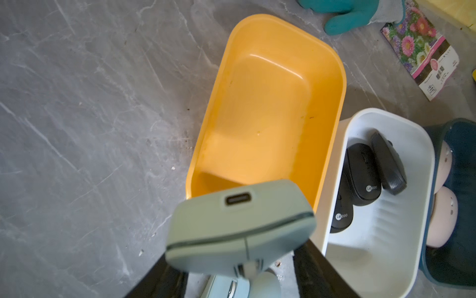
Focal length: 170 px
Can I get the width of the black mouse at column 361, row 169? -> 5.2 cm.
